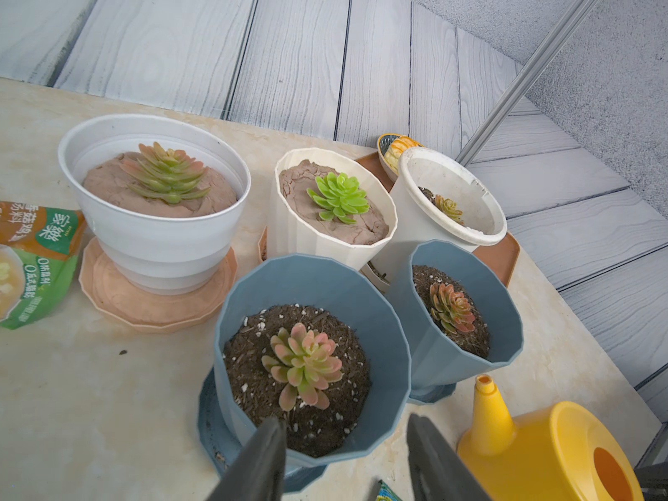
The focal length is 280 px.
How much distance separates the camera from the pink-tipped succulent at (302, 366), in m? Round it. Approximately 0.20 m.
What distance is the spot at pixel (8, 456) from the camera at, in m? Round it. 0.19 m from the camera.
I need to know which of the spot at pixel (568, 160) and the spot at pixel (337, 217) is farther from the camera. The spot at pixel (568, 160) is deeper.
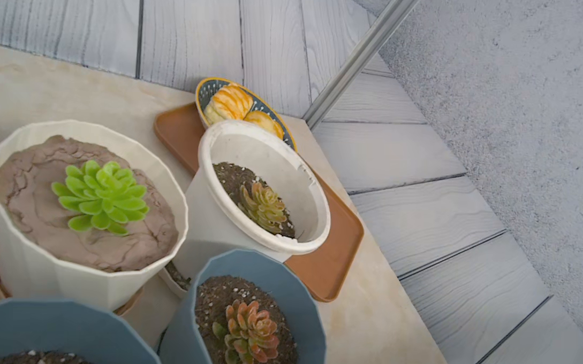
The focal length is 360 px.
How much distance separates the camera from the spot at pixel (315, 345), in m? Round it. Approximately 0.33 m.
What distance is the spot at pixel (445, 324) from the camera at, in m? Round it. 0.72 m from the camera.
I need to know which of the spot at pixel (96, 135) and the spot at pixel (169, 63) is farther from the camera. The spot at pixel (169, 63) is deeper.
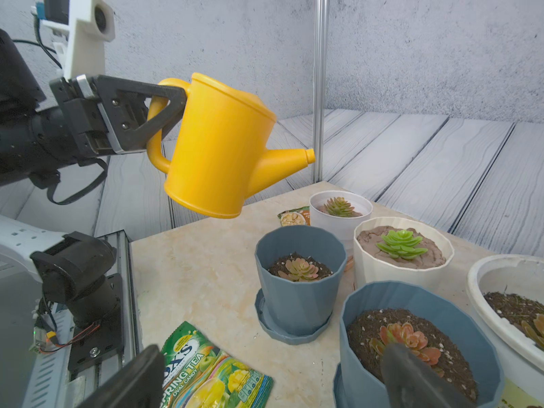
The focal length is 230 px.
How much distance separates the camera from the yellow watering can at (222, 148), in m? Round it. Approximately 0.23 m.
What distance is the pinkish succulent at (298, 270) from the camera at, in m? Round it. 0.35 m from the camera.
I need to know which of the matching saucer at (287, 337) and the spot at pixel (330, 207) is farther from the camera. The spot at pixel (330, 207) is deeper.
